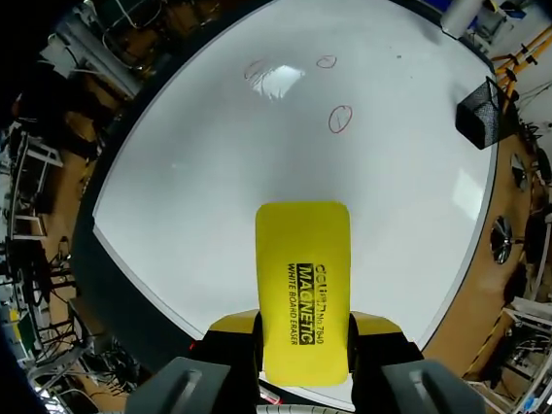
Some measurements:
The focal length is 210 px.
**Question:** For this image, determine the depth of the white whiteboard at pixel <325, 98>.
A. 36.1 centimeters
B. 24.1 centimeters
**Answer:** B

**Question:** gripper aperture needed for the yellow eraser at pixel <303, 237>?
A. 4.3 centimeters
B. 1.3 centimeters
C. 2.3 centimeters
**Answer:** A

**Question:** How far is it from the white whiteboard at pixel <325, 98> over to the yellow eraser at pixel <303, 237>?
A. 23.2 centimeters
B. 50.3 centimeters
C. 10.7 centimeters
**Answer:** A

